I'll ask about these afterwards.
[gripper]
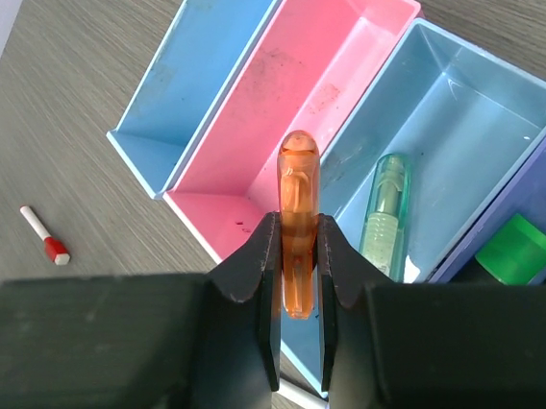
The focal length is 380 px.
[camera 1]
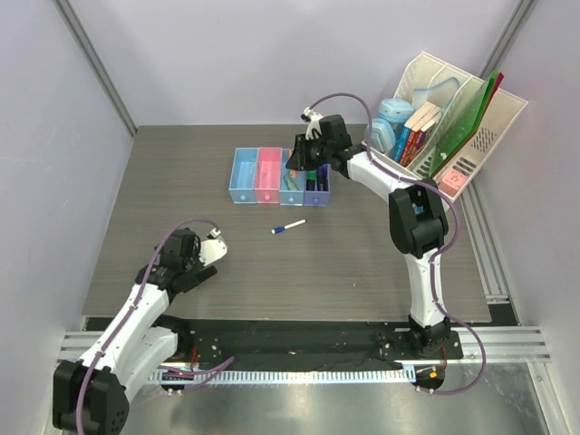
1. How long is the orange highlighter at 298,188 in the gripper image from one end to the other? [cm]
6.3 centimetres
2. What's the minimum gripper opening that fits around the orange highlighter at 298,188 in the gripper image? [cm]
1.2 centimetres
